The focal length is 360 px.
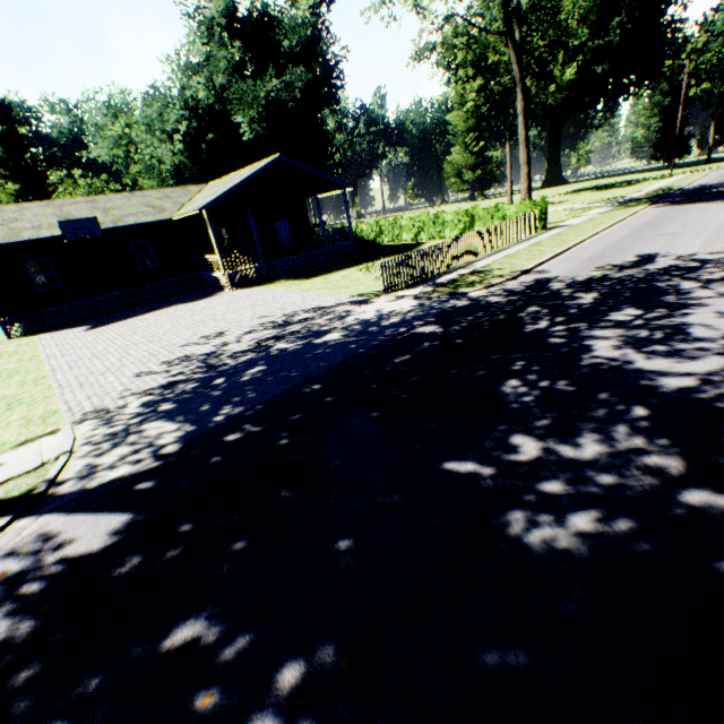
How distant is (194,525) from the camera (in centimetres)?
455

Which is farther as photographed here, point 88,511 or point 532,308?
point 532,308

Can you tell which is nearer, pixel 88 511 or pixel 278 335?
pixel 88 511

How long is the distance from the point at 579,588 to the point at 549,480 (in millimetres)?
1323

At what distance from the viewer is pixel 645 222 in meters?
19.2

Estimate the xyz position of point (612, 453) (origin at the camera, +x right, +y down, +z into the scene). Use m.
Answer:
(3.12, 1.13, 4.51)

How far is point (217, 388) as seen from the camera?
8.24 meters

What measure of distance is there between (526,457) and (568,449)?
0.56 metres

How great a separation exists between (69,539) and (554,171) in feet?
291

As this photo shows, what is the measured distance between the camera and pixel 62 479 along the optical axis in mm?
5988

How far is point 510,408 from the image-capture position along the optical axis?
5.73 metres

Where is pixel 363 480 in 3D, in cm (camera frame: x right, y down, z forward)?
(2, 156, 479)

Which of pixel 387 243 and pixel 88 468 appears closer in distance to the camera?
pixel 88 468

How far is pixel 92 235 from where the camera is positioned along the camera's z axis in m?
18.9

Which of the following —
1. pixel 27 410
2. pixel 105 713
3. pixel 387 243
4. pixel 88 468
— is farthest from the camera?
pixel 387 243

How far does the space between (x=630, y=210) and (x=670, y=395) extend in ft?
79.2

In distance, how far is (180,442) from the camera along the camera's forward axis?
643 centimetres

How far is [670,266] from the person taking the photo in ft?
36.8

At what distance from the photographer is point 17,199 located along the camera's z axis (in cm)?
4481

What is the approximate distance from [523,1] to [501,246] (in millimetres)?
65753

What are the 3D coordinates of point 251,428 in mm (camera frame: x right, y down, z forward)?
(-1977, 1186, 6488)

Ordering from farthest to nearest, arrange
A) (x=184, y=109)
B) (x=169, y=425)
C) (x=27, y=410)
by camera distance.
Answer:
(x=184, y=109), (x=27, y=410), (x=169, y=425)

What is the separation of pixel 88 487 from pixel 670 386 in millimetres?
9175
